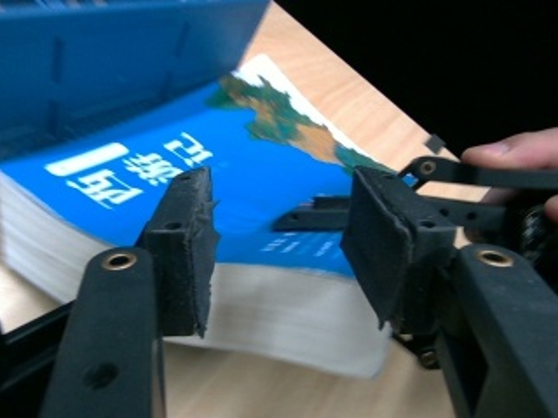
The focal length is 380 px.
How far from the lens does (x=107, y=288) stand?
2.59 inches

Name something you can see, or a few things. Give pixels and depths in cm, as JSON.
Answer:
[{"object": "file rack", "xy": [18, 70], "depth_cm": 15.5}]

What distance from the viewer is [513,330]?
0.06 metres

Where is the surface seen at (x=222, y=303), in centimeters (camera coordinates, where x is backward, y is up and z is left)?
(-16.9, -4.3, 2.6)

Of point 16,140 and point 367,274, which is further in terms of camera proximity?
point 16,140

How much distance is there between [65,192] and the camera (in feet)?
0.56

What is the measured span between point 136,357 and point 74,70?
17.5 cm

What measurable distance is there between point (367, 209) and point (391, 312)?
27 millimetres

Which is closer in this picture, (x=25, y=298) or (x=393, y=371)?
(x=25, y=298)

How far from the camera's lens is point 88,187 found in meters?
0.18

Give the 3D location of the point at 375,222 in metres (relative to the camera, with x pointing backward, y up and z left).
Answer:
(-0.096, -0.003, -0.024)

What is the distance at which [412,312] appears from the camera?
0.284ft

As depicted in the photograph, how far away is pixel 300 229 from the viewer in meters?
0.19

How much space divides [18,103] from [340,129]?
293 mm

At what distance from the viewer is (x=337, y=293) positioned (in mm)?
165

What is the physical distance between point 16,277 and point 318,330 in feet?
0.47

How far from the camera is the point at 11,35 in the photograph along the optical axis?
141 mm

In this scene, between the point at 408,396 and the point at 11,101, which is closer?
the point at 11,101
